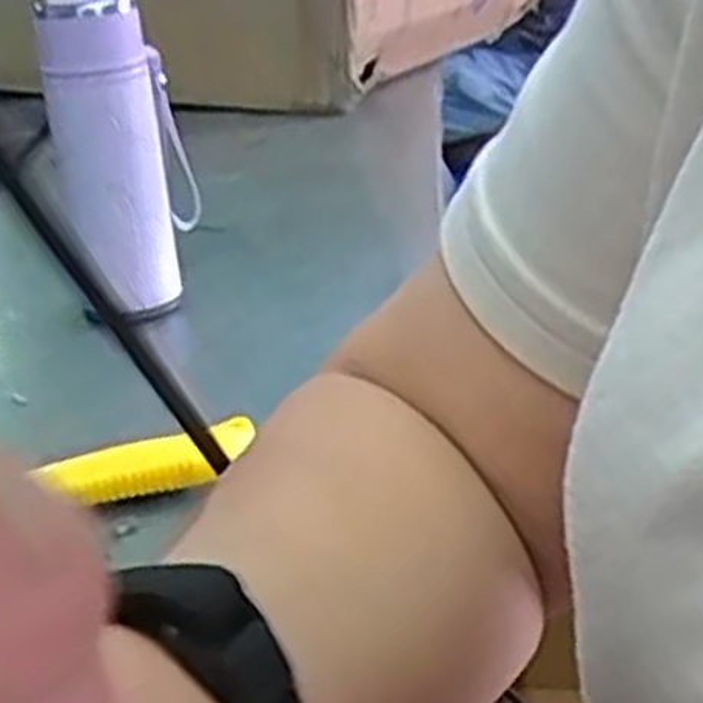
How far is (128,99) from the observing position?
818 mm

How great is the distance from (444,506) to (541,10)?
6.855ft

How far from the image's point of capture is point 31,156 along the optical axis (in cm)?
140.9

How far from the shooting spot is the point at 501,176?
0.975 ft

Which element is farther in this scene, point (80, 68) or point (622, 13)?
point (80, 68)

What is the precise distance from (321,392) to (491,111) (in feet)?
6.753

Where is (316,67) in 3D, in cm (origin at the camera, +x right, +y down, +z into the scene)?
(-4.1, -32.1, 142.3)

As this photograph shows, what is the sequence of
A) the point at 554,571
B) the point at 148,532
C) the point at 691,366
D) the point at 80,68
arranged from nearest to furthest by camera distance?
the point at 691,366
the point at 554,571
the point at 148,532
the point at 80,68

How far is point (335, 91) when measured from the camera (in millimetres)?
1459

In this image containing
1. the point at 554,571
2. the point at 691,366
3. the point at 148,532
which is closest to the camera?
the point at 691,366

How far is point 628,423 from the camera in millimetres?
201

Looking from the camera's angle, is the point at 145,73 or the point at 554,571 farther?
the point at 145,73

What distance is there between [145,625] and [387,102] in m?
1.347

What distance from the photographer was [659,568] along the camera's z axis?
0.612 ft

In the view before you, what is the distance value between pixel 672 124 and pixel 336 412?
111 millimetres

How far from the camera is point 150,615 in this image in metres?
0.201

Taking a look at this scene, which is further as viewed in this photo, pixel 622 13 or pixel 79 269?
pixel 79 269

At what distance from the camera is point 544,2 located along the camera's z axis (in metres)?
2.241

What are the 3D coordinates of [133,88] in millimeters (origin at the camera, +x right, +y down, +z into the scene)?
(-145, -173, 821)

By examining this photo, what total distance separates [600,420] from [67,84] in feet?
2.095

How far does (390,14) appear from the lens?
151.4cm

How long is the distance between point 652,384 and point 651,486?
0.063 feet

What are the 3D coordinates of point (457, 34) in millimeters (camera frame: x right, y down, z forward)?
(143, -430, 1724)
